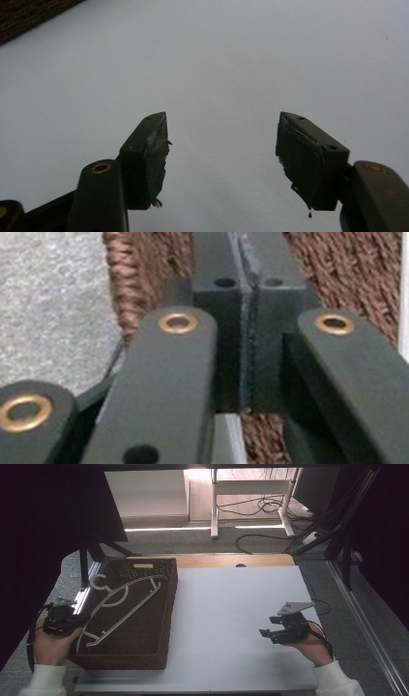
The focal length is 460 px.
Q1. From the camera, how far is the spot at (x=81, y=291) in inches? Use a full sentence.
A1. The camera depth at the spot at (x=81, y=291) is 35.0 inches.

Q2. What distance separates the spot at (x=32, y=258) from the camera in inches? Use a full sentence.
A2. From the viewpoint of this photo, the spot at (x=32, y=258) is 35.9 inches away.

Q3. Depth to the spot at (x=374, y=412), please. Give it in inches. Use a full sentence.
A3. The picture puts the spot at (x=374, y=412) at a depth of 2.4 inches.

Q4. what is distance between the spot at (x=376, y=437) and the spot at (x=81, y=291)
Give it in inches. Use a full sentence.
A4. A string stretched from the spot at (x=376, y=437) to the spot at (x=81, y=291) would measure 34.6 inches.

Q5. Depth of the spot at (x=338, y=357) from the viewer in inches? Use a full sentence.
A5. The distance between the camera and the spot at (x=338, y=357) comes out to 2.9 inches.

